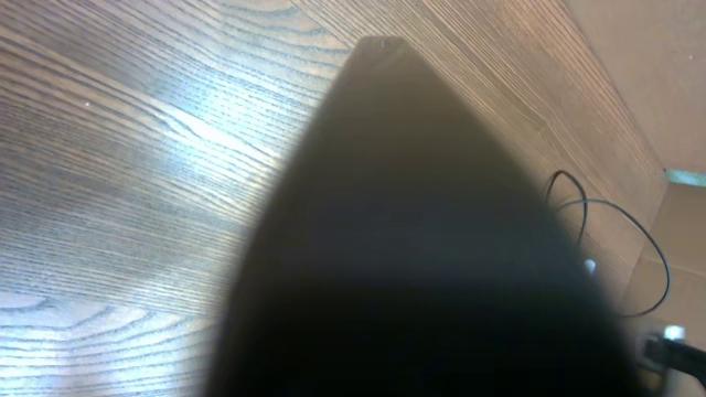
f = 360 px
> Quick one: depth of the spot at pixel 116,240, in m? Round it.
0.27 metres
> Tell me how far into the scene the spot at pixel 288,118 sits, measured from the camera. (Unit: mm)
323 millimetres
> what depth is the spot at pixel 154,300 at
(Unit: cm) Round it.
29 centimetres
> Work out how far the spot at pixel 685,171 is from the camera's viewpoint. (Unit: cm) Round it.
86 centimetres
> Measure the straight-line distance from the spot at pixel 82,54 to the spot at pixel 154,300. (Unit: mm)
190 millimetres
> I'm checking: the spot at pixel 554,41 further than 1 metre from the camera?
no
